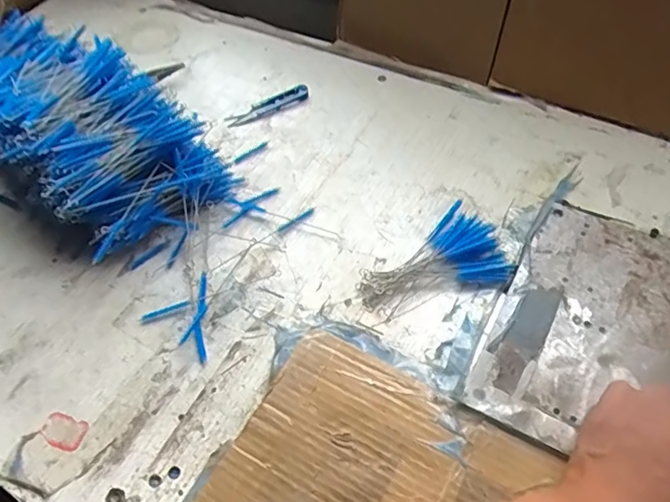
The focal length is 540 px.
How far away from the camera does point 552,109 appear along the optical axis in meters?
0.618

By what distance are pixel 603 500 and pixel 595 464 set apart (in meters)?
0.024

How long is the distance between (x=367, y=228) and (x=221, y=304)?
15.7 cm

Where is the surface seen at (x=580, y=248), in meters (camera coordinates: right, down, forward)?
(0.220, -0.002, 0.482)

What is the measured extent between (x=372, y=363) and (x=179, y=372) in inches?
6.28

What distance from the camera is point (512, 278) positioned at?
469 mm

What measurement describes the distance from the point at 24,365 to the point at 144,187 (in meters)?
0.184

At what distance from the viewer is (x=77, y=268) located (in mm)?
511

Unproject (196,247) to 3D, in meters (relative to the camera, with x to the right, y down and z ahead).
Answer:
(-0.132, -0.003, 0.508)

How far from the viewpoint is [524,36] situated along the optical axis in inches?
23.81

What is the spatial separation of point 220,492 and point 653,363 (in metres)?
0.340

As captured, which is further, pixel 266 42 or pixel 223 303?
pixel 266 42

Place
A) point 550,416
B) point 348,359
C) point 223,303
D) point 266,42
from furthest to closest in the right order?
point 266,42
point 223,303
point 348,359
point 550,416

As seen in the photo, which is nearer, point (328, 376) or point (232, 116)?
point (328, 376)

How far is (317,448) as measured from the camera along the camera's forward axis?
39.7 cm

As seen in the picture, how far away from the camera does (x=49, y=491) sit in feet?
1.291

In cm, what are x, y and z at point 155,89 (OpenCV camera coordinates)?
(-17.9, -16.1, 53.5)

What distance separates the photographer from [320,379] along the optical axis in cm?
42.5

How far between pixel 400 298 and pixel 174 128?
27.1 cm

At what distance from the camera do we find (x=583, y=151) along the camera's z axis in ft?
1.881

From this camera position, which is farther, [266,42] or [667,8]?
[266,42]

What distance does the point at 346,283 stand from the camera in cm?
48.4

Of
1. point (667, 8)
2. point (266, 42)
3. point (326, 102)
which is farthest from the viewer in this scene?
point (266, 42)
